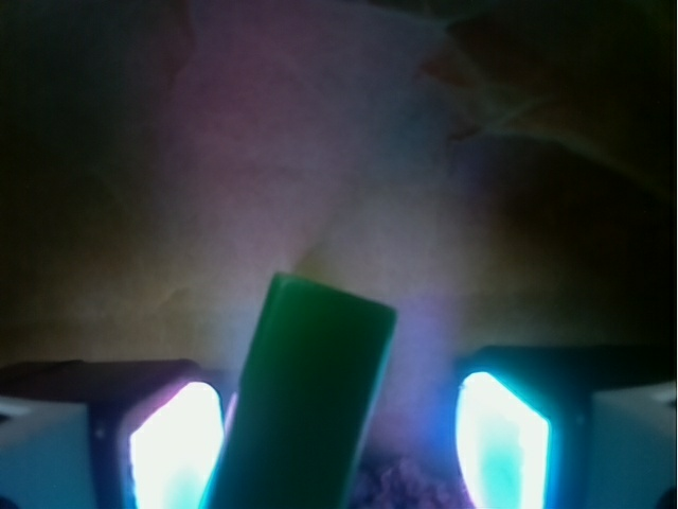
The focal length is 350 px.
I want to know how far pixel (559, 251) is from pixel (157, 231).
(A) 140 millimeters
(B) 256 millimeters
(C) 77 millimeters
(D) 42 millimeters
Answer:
C
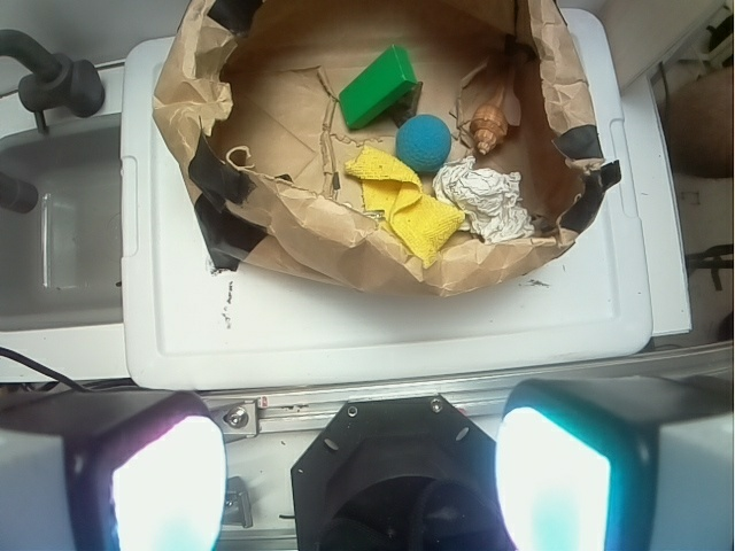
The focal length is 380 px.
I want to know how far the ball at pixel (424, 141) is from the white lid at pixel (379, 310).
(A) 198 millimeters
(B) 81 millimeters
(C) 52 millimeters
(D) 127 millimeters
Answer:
D
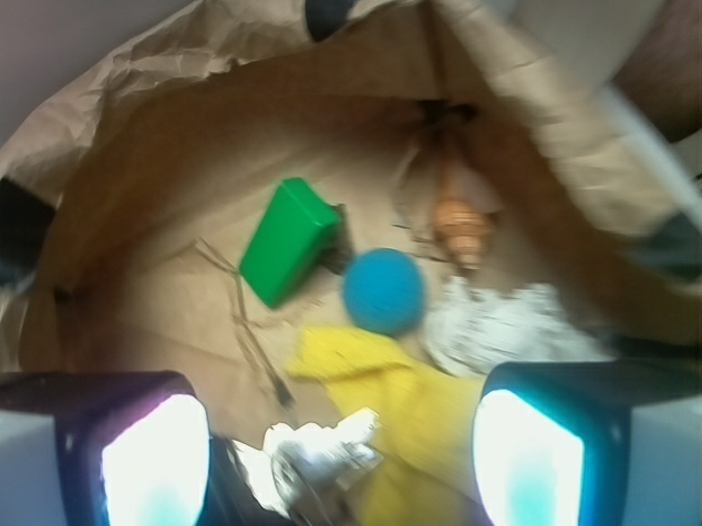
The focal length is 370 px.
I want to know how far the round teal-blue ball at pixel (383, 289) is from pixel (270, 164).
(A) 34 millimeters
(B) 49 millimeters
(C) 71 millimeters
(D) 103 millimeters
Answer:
D
